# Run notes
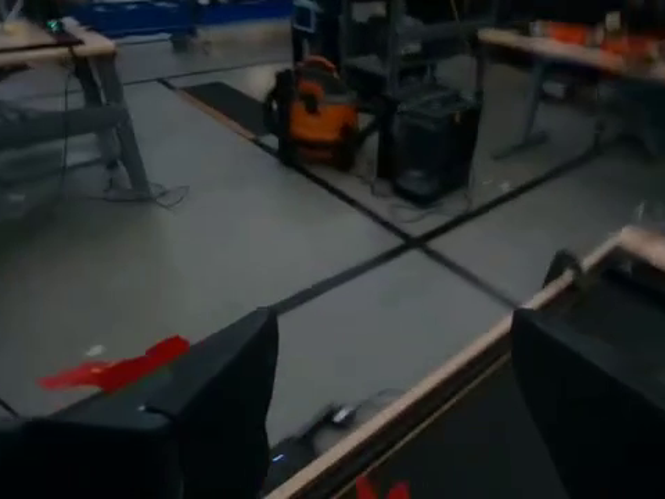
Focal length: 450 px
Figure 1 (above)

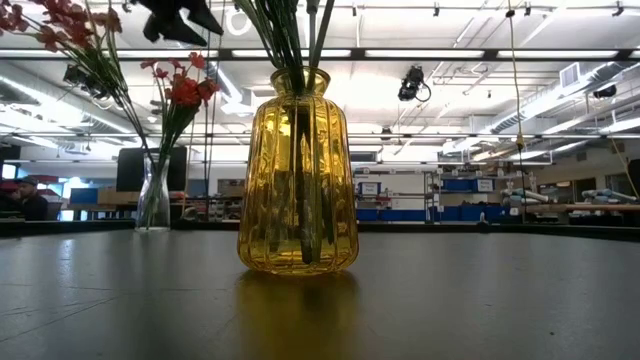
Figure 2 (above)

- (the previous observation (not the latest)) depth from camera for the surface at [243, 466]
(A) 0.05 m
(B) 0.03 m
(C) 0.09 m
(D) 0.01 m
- C
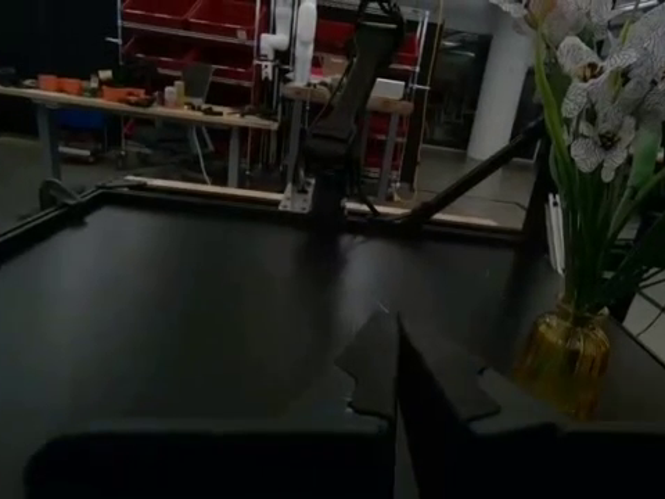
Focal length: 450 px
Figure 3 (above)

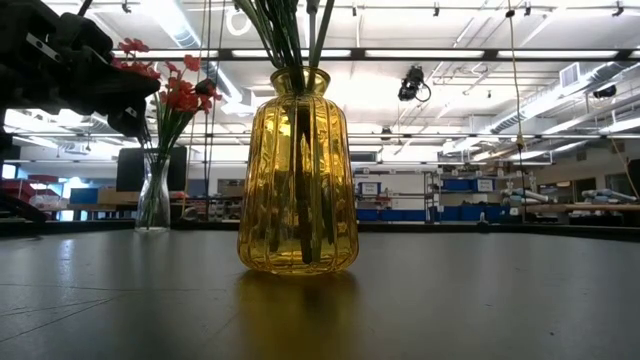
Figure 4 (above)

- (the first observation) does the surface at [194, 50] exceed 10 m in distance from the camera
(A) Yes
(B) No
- B
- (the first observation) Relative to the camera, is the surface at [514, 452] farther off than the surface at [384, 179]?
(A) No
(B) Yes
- A
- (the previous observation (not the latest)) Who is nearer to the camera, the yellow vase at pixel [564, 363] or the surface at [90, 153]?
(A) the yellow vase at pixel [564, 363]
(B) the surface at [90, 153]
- A
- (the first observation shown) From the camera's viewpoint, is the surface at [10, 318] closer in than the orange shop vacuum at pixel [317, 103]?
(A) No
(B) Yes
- B
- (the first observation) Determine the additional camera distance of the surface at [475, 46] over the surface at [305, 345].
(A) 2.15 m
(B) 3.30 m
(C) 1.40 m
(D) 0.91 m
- A
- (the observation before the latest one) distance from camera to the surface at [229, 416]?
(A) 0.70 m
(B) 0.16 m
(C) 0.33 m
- C
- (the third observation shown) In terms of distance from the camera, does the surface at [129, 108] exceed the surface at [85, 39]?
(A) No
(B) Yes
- A
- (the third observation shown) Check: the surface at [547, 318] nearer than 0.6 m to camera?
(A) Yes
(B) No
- A
